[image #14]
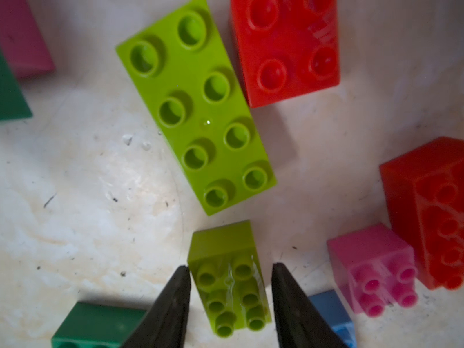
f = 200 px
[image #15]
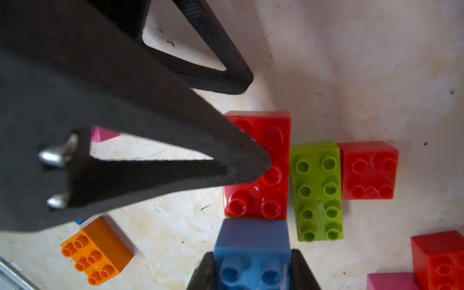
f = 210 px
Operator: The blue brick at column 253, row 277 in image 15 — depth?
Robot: ~7.7 cm
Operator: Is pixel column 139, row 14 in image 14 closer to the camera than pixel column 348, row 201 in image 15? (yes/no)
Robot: Yes
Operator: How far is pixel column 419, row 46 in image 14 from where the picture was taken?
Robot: ~8.3 cm
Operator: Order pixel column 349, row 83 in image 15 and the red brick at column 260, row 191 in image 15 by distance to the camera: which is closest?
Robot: The red brick at column 260, row 191 in image 15
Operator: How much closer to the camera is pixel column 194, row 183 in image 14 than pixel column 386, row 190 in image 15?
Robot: 4.3 cm
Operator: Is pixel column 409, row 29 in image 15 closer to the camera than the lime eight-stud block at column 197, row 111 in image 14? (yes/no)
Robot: No
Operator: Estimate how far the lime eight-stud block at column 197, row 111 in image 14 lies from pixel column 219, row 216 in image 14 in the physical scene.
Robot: ~5.6 cm
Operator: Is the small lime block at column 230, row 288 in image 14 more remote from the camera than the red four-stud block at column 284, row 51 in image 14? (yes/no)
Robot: Yes
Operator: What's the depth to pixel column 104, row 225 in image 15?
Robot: ~19.1 cm
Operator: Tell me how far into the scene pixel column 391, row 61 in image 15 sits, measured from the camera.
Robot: ~11.7 cm
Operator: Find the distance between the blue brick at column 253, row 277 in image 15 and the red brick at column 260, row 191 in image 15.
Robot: ~3.2 cm
